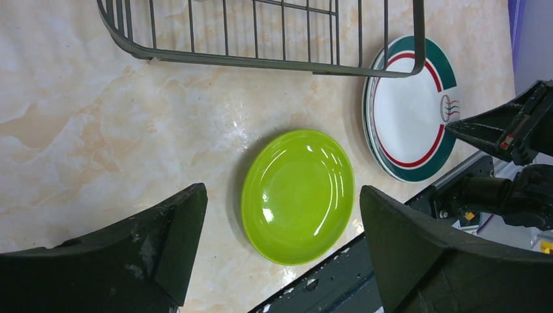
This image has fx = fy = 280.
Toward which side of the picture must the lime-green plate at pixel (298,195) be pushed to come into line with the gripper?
left
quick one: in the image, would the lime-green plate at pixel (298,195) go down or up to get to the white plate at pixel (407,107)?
up
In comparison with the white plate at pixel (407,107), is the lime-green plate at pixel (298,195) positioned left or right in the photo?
left
